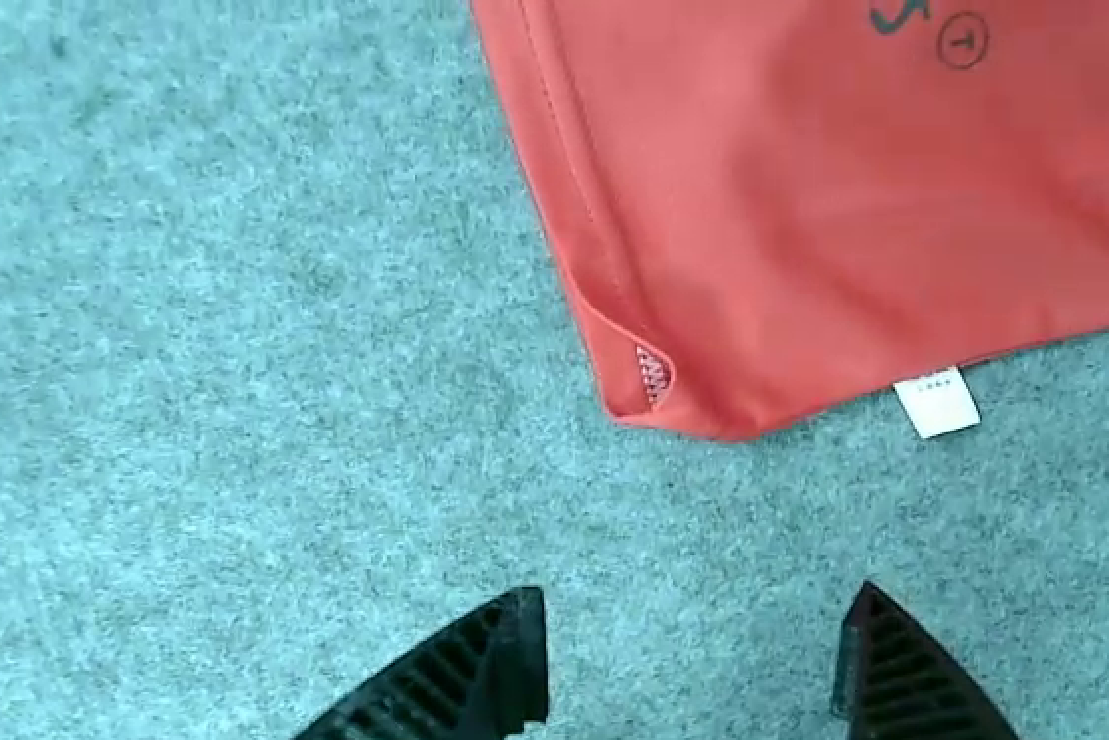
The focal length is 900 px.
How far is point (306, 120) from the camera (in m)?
0.203
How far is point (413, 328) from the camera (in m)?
0.216
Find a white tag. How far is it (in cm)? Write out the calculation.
Location: (939, 403)
Endpoints: (906, 414), (972, 392)
Size in pixels = sqrt((972 - 906)^2 + (414 - 392)^2) = 70 px
Physical size: about 1.6 cm
Depth = focal length * physical size / size in pixels = 900 * 1.6 / 70 = 20.6 cm
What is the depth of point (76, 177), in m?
0.206
